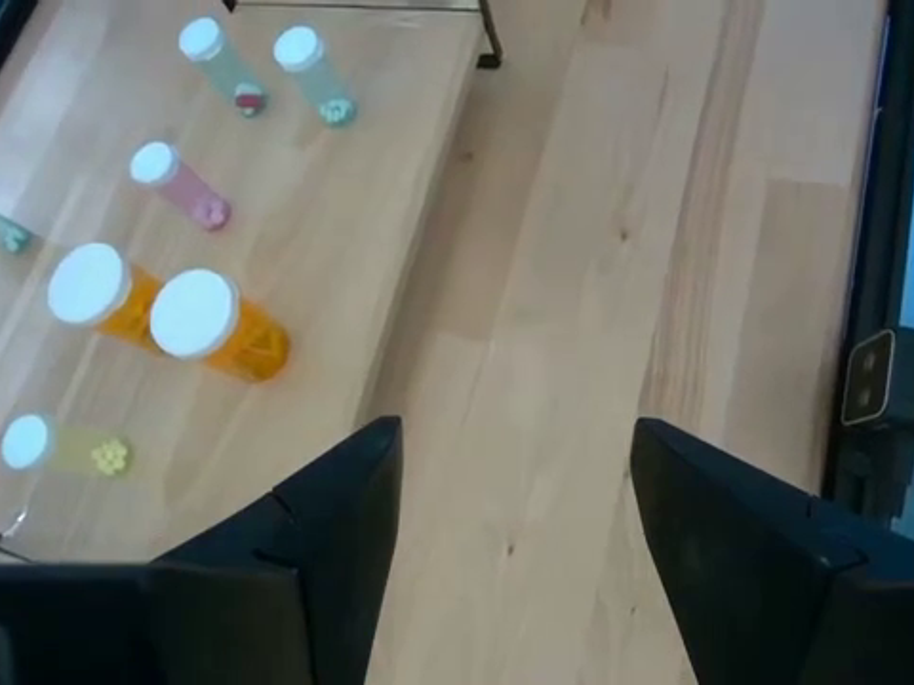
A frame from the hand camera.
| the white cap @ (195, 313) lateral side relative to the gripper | left |
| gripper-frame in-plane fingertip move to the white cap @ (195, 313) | left 14.0 cm, then down 3.1 cm |
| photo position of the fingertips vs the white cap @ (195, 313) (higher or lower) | lower |
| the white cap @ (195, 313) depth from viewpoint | 29.9 cm |
